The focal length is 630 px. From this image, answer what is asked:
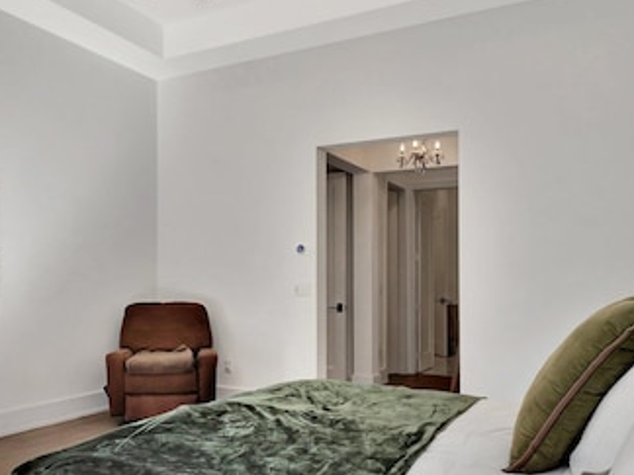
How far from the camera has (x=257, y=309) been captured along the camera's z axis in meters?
5.32

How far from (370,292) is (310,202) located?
156 cm

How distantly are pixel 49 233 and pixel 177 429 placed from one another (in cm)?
320

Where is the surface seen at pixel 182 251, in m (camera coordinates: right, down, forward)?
(-1.23, 0.13, 5.66)

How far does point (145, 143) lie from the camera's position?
18.7 ft

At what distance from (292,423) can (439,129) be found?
10.3 feet

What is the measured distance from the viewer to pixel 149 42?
17.0 ft

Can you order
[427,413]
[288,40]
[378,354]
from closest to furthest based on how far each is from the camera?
[427,413], [288,40], [378,354]

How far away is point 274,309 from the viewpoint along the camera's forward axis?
5244 mm

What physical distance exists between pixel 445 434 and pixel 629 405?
64 cm

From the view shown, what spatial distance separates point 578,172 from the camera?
4350 mm

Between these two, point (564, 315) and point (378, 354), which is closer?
point (564, 315)

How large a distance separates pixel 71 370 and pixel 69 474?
3.51 meters

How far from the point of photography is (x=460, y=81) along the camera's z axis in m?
4.72

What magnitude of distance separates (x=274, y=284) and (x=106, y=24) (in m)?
2.40

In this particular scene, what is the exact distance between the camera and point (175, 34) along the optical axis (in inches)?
209

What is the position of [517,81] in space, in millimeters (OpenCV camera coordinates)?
(1347, -1052, 4550)

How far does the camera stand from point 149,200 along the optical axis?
5.71 metres

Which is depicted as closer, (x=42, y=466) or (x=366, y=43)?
(x=42, y=466)

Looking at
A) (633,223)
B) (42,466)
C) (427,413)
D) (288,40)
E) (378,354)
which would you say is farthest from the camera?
(378,354)

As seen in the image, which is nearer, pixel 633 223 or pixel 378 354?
pixel 633 223

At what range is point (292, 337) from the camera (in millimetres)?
5152

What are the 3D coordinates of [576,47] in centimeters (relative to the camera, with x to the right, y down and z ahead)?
(167, -122, 441)
